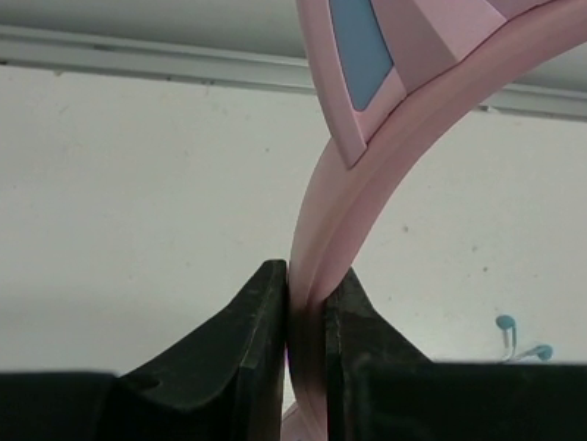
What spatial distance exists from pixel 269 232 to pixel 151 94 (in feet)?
0.641

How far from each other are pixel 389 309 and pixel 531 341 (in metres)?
0.177

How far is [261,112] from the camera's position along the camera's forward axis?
2.128 feet

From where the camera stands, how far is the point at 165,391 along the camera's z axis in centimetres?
7.1

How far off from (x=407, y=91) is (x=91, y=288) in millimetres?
498

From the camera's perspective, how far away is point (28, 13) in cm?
62.3

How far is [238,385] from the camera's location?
76mm

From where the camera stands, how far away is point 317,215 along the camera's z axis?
0.118 meters

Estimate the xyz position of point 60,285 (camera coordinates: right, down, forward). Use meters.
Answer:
(-0.214, 0.059, 0.541)

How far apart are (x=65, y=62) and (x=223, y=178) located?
0.694 ft

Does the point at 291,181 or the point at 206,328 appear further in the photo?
the point at 291,181

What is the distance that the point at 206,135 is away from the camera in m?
0.623

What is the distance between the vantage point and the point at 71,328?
532 mm

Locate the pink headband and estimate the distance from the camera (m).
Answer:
(442, 27), 0.095 m

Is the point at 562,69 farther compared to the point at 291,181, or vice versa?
the point at 562,69

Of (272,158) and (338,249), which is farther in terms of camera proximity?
(272,158)

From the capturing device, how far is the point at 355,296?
11.5 cm

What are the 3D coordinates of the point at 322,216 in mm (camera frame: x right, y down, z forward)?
(6, -1, 115)
